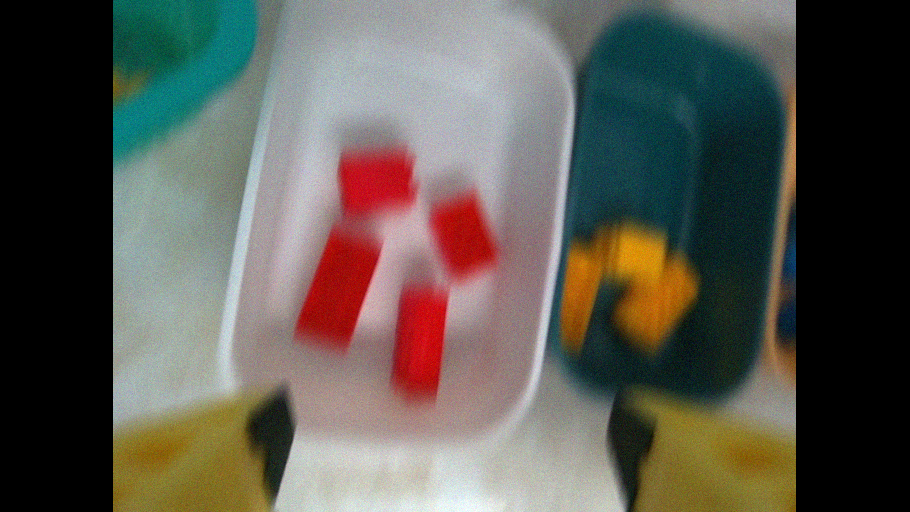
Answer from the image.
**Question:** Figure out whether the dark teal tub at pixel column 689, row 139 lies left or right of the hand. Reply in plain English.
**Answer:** I'd say right.

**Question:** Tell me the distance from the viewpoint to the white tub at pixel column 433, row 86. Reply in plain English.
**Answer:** Roughly 11.0 in.

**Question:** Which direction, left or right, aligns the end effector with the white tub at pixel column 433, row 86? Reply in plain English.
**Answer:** For the white tub at pixel column 433, row 86, it's left.

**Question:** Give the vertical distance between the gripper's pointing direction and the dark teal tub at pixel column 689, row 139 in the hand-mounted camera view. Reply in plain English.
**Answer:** Nudge it 0.4 in up.

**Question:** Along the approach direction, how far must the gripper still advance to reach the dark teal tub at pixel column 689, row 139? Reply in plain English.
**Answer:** Around 11.1 in forward.

